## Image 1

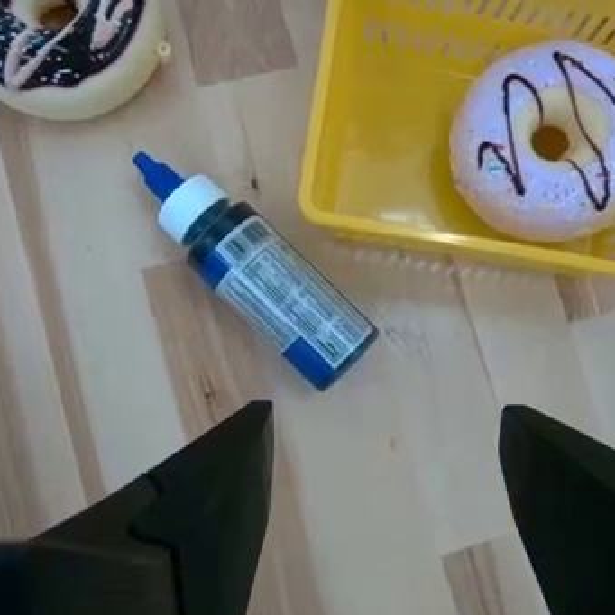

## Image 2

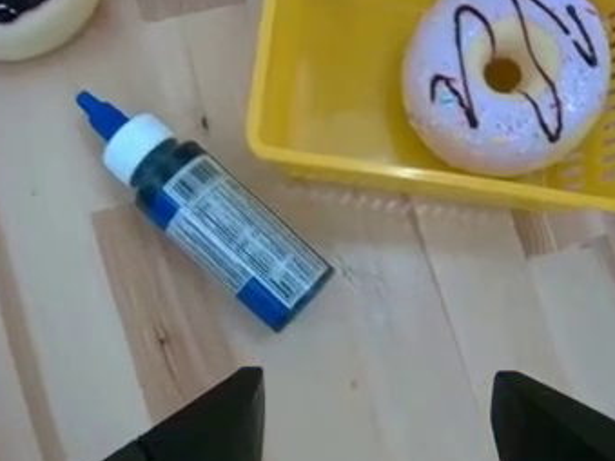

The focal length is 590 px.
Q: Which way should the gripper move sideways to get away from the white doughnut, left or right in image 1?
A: left
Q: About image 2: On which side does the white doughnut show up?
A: right
